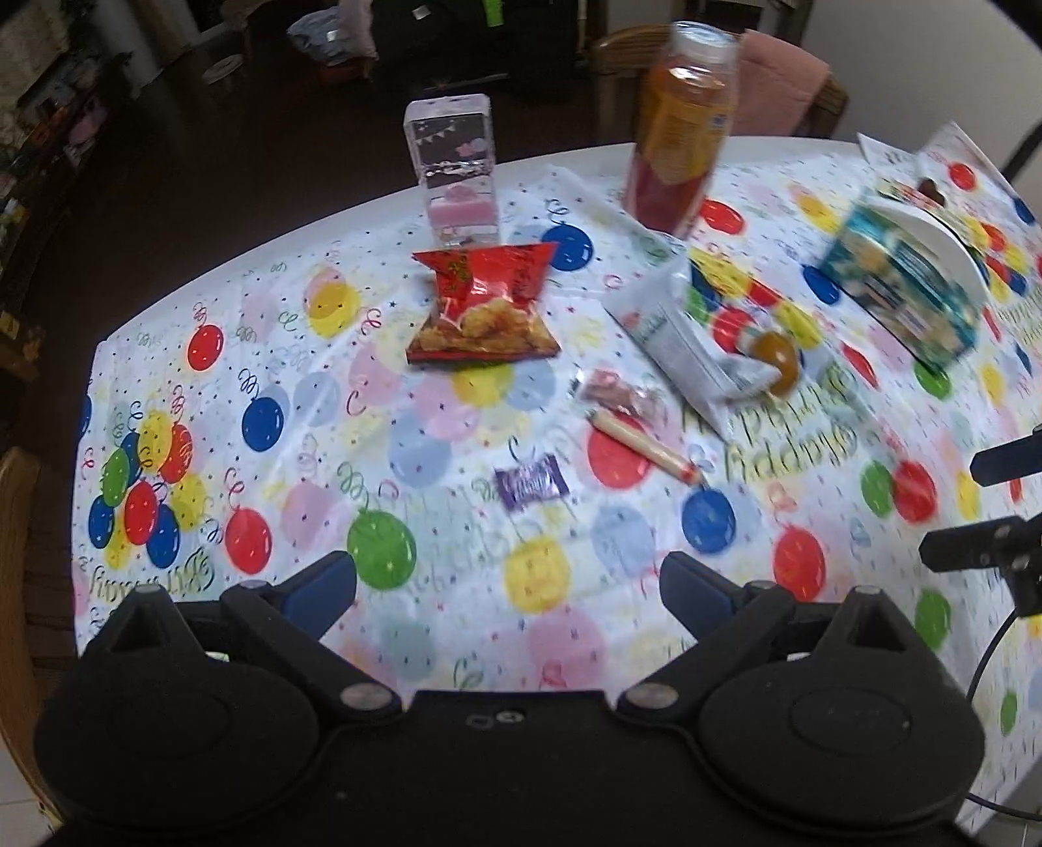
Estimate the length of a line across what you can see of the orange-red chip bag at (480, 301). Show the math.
Real span ≈ 7.5 cm
Opposite edges: (479, 248), (483, 359)
Span in the image = sqrt((483 - 479)^2 + (359 - 248)^2) = 111 px
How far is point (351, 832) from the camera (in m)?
0.037
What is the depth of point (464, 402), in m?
0.326
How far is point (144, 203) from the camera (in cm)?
153.7
